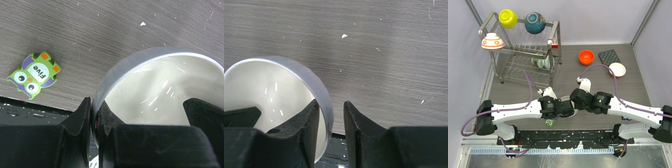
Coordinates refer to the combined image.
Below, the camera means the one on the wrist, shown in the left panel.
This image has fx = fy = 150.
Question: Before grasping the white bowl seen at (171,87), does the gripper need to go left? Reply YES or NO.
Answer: NO

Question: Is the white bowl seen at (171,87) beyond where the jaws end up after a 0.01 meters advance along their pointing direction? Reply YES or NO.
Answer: YES

